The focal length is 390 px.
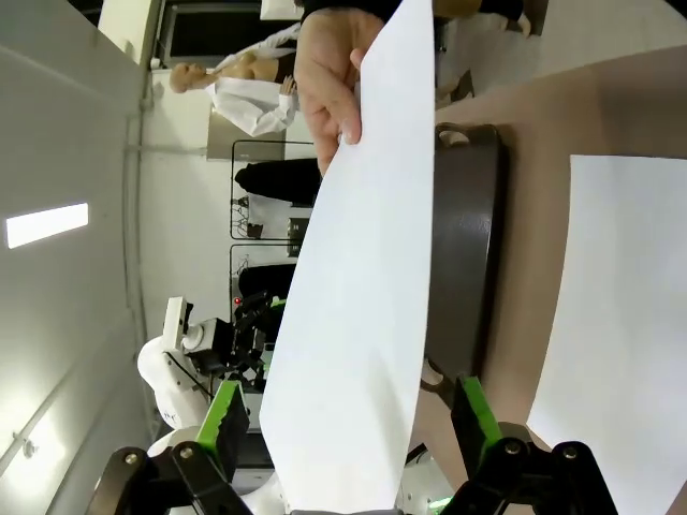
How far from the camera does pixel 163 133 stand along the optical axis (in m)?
3.884

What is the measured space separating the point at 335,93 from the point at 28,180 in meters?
2.720

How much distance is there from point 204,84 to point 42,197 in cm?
146.5

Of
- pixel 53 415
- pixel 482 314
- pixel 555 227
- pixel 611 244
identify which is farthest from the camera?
pixel 53 415

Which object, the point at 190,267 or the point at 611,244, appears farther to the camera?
the point at 190,267

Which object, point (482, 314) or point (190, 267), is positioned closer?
point (482, 314)

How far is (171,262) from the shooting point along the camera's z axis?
13.739ft

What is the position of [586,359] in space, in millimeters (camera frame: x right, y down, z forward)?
(226, 86, 308)

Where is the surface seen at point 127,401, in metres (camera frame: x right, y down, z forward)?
(-2.368, 1.444, 3.573)

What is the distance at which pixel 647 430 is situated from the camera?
22.5cm

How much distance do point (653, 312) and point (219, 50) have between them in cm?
467.7

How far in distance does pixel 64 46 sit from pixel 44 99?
1.528 ft

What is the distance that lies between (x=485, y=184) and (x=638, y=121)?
0.248 metres

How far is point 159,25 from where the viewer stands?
3558 mm

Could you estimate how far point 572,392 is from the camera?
32.3cm

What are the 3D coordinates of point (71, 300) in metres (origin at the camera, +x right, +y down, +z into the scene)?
(-2.212, 0.261, 2.576)

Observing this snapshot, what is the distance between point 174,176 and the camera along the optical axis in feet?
13.131

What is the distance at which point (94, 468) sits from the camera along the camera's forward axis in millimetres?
2539

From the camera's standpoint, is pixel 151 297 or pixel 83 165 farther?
pixel 151 297

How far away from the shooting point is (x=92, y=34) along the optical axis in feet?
7.647

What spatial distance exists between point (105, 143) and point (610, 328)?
3.975 meters

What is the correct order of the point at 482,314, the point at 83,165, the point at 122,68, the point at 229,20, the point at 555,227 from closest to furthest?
the point at 555,227, the point at 482,314, the point at 83,165, the point at 122,68, the point at 229,20

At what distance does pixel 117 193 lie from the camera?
347.5cm
